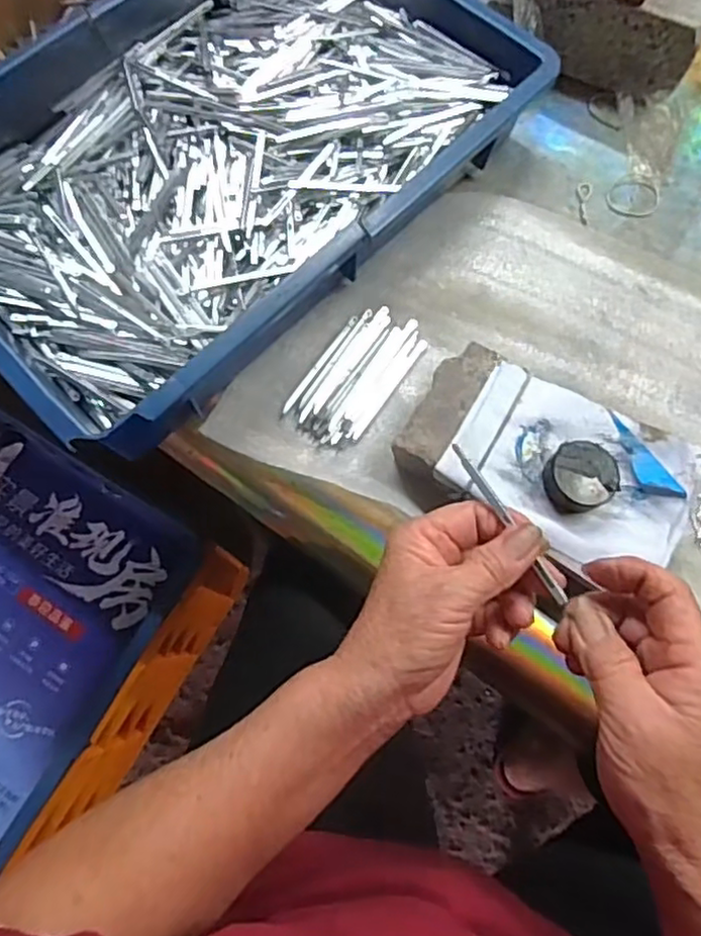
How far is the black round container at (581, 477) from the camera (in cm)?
39.0
